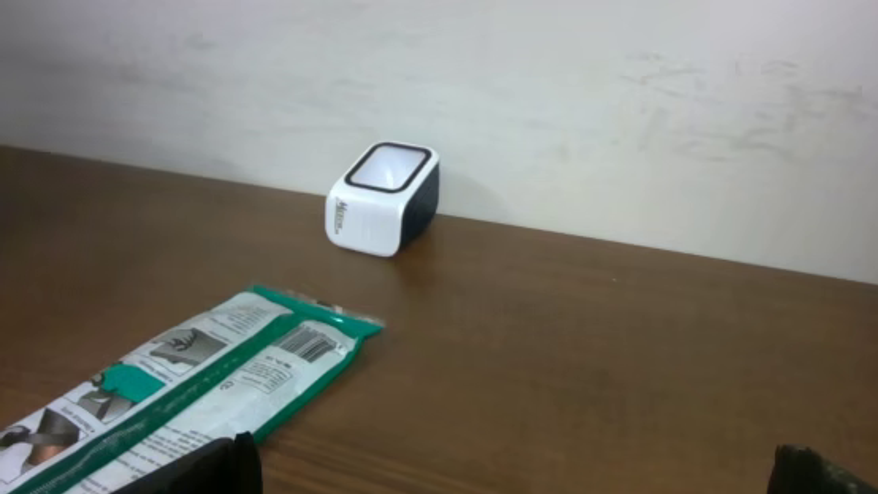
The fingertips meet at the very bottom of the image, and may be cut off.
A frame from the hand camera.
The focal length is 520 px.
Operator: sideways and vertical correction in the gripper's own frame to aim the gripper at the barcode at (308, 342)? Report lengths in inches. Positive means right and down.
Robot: [-5.6, 4.8]
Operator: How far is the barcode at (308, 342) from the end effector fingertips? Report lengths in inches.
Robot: 12.3
